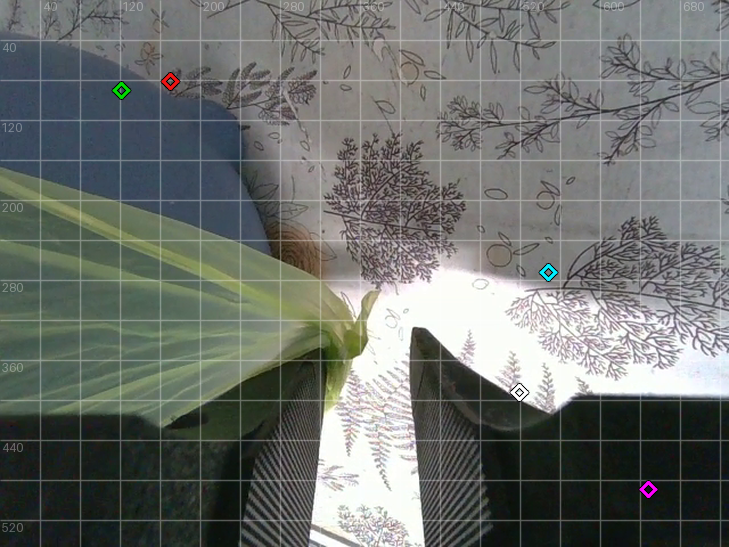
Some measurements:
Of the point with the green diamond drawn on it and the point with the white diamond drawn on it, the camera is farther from the point with the white diamond drawn on it.
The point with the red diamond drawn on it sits 20.2 cm from the camera.
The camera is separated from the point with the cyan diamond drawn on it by 15.6 cm.
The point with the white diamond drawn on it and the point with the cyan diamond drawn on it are 5.2 cm apart.
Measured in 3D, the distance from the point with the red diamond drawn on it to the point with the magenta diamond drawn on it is 23.0 cm.
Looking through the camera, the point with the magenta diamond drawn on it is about 3.1 cm away.
